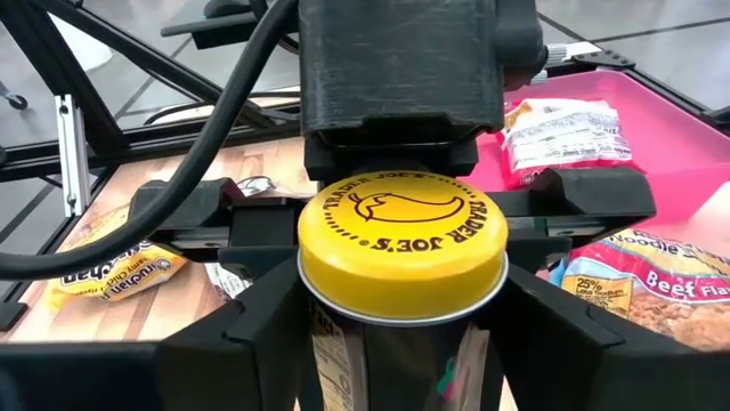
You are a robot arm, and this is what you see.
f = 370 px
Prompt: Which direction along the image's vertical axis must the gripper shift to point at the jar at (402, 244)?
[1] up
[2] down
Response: [1]

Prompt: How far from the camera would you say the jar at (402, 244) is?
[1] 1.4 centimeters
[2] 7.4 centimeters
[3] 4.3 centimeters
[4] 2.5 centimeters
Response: [2]

